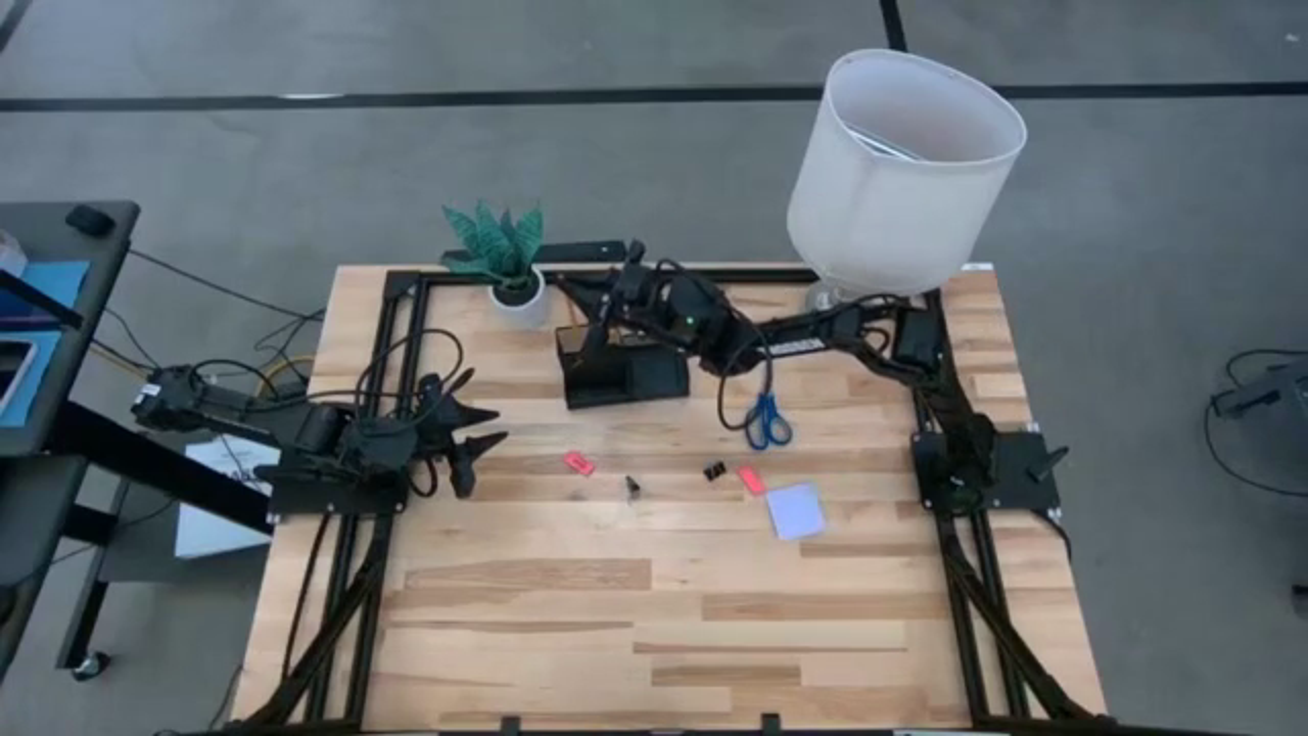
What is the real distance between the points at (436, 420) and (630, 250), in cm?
34.3
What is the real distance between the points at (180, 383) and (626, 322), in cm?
57.3
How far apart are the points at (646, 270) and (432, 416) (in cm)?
34.0
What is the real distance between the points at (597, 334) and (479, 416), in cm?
24.9
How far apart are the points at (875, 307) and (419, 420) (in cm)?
60.2
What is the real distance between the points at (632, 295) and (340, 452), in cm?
41.4
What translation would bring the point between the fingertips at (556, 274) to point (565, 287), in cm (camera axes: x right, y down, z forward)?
1.2, 1.7, -0.3
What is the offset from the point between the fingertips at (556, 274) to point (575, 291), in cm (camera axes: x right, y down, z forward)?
2.7, 2.4, -1.3
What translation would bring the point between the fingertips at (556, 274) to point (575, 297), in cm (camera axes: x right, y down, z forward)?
2.5, 3.0, 0.2
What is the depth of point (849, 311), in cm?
75.7
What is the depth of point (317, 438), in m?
0.814
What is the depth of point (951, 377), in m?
0.802
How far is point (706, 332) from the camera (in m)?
0.851
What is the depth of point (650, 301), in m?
0.872
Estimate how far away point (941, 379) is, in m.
0.743
